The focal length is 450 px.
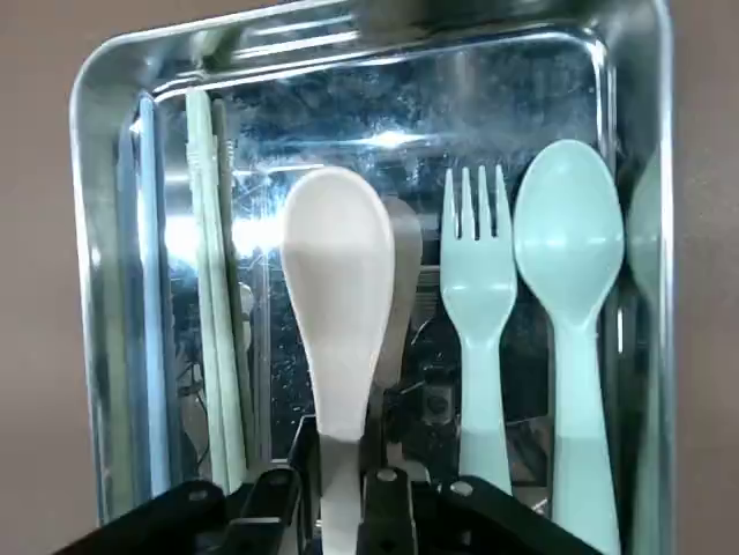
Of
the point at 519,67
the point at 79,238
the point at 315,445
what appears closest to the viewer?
the point at 315,445

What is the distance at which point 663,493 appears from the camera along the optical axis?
0.434ft

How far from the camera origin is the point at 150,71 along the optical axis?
181 mm

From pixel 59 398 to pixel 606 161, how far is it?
0.835 feet

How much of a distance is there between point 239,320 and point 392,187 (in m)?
0.082

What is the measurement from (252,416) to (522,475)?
10.7cm

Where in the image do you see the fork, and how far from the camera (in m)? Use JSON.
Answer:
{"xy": [478, 285], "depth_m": 0.149}

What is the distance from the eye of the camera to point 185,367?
0.192 metres

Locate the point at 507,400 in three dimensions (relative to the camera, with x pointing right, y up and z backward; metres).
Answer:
(0.048, -0.043, -0.157)

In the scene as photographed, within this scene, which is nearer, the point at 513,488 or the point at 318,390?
the point at 318,390

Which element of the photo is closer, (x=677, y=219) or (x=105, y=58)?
(x=677, y=219)

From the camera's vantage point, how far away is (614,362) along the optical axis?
5.77 inches

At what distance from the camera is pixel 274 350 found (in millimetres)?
181

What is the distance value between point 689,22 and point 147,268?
0.217 m

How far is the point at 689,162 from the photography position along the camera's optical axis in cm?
14.0

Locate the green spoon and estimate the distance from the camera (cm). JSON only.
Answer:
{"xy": [569, 237], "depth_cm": 13.9}

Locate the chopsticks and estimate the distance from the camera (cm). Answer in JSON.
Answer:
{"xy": [216, 289], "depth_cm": 18.3}

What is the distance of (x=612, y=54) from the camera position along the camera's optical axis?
14.2 cm

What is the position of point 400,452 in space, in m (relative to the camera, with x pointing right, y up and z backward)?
(0.011, -0.066, -0.170)

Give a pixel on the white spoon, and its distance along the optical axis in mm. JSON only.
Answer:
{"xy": [338, 272], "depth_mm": 133}

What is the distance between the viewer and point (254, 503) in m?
0.099
